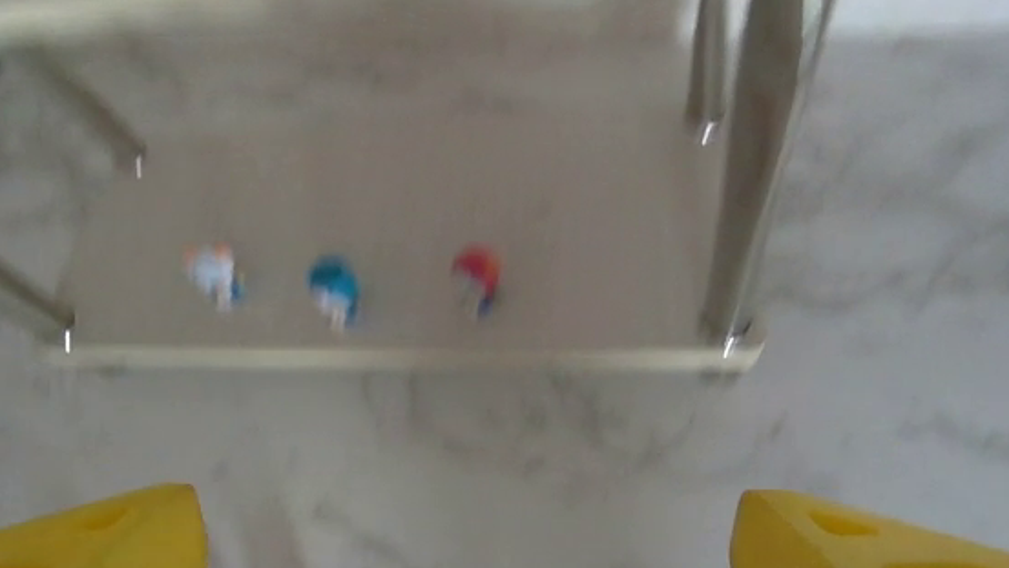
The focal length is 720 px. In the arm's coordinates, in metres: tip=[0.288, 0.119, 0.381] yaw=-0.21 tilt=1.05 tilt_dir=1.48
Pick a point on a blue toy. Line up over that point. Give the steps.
Blue toy: at (331, 276)
Spot straight below the gripper: below the picture
Error right in the picture ≈ -0.140 m
Error up in the picture ≈ 0.214 m
Picture right, in the arm's axes = (cos(yaw), sin(yaw)) = (cos(-0.21), sin(-0.21)) = (0.978, -0.208)
Picture up, in the arm's axes = (-sin(yaw), cos(yaw)) = (0.208, 0.978)
Move = error right × picture right + error up × picture up = -0.140 × (0.978, -0.208) + 0.214 × (0.208, 0.978) = (-0.092, 0.238) m
Goal = tip + move = (0.288, 0.119) + (-0.092, 0.238) = (0.196, 0.357) m
Distance to move = √((-0.092)² + 0.238²) = 0.255 m
Lined up before the move (within 0.02 m)? 0.255 ≥ 0.02, so no
